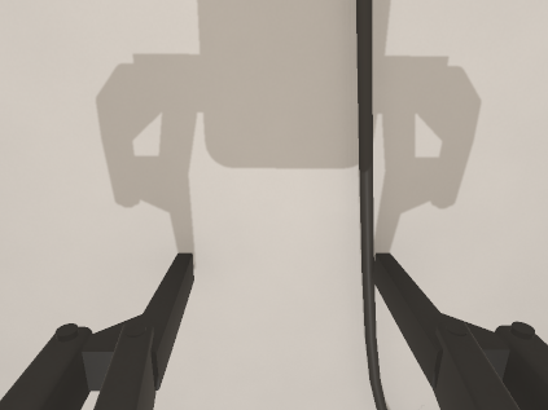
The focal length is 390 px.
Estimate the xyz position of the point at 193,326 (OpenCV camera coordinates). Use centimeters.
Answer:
(-3.0, 4.6, 14.4)

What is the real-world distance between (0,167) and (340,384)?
5.72 inches

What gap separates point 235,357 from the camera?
0.492 feet

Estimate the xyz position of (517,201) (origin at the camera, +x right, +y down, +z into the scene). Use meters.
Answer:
(0.081, -0.001, 0.130)

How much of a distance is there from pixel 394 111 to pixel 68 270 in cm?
12.1

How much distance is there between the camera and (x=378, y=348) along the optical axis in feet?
0.493

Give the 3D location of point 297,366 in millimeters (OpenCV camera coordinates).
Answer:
(9, 64, 152)

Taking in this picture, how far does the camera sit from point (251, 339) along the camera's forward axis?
0.147 m

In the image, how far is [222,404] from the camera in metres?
0.158

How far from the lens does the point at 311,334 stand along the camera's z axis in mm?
147

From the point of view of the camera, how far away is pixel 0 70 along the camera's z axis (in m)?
0.110

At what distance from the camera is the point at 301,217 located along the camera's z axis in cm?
13.0

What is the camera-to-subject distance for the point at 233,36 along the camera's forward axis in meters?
0.109

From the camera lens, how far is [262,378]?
0.505 feet

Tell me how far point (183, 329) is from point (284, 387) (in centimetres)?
4.8
